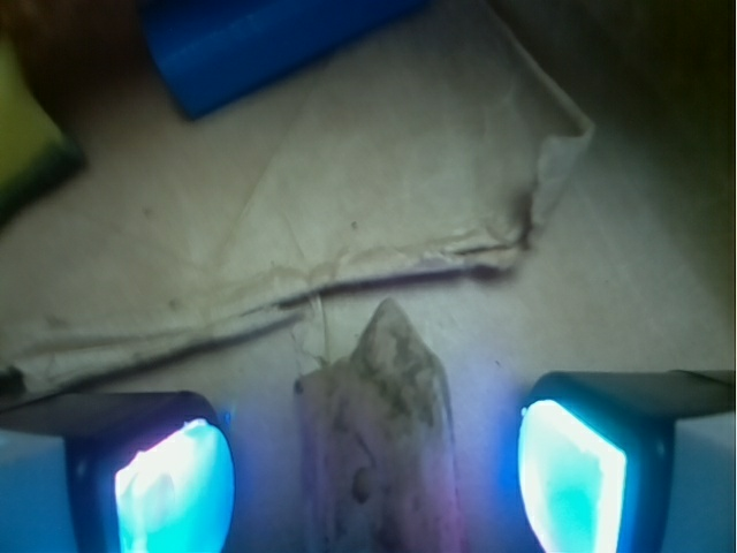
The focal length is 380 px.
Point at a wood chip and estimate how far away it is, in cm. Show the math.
Position in the image: (379, 427)
Edges: (301, 435), (453, 423)
Size in the image = √((453 − 301)² + (435 − 423)²) = 152 px
True size ≈ 2.4 cm
Depth = focal length × true size / size in the image = 380 × 2.4 / 152 = 6.0 cm
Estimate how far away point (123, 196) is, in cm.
7.4
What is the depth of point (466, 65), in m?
0.07
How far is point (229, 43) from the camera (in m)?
0.07
